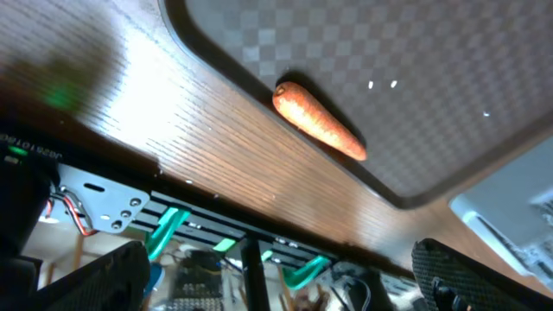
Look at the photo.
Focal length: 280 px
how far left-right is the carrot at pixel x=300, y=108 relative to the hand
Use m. right: 0.018
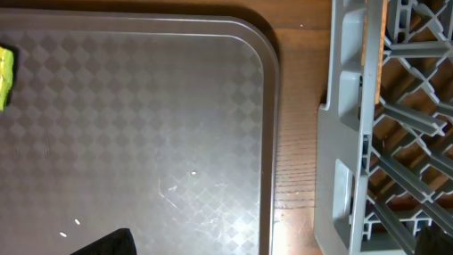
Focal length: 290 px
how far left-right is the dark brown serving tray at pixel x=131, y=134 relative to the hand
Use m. left: 0.137
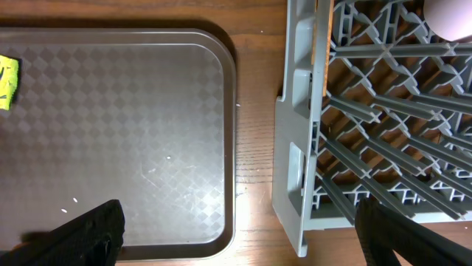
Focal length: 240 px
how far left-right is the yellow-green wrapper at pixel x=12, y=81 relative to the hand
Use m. left: 0.242
